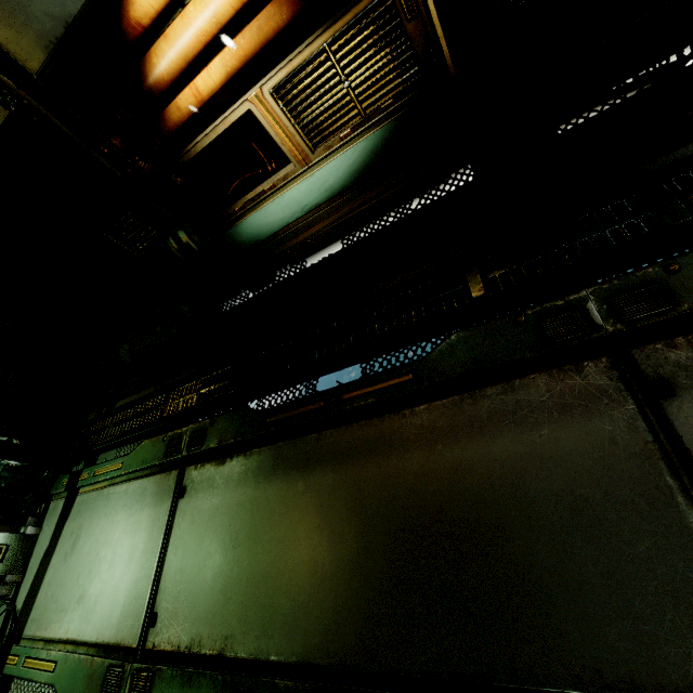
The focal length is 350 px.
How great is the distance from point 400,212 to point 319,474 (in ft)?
7.58

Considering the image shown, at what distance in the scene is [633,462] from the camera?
1585mm

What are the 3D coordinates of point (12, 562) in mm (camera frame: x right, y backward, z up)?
(-4003, -4152, -2589)

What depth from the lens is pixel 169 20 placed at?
3029mm

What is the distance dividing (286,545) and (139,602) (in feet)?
5.24

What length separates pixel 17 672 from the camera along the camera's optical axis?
324 cm

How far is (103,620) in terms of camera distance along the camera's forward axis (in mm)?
3002

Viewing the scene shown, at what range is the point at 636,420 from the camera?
165 cm

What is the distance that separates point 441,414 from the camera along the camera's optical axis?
2.20 metres

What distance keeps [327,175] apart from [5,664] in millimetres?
5827

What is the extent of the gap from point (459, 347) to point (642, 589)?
1.40 m

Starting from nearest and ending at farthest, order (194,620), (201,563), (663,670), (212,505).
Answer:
(663,670)
(194,620)
(201,563)
(212,505)

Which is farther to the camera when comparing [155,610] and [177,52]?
[177,52]

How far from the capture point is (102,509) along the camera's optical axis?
383 centimetres

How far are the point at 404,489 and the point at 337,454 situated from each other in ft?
1.89

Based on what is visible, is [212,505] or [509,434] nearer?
[509,434]

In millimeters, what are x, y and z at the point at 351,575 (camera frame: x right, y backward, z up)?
(29, -2039, -1348)

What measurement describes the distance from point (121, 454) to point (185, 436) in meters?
1.44

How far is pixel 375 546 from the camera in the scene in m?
2.04

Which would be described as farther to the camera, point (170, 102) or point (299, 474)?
point (170, 102)

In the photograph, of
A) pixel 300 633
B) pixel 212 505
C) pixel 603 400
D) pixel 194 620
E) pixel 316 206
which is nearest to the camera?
pixel 603 400

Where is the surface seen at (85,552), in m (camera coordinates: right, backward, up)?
(-2.74, -3.63, -2.16)

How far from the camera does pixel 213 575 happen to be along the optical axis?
8.48 feet
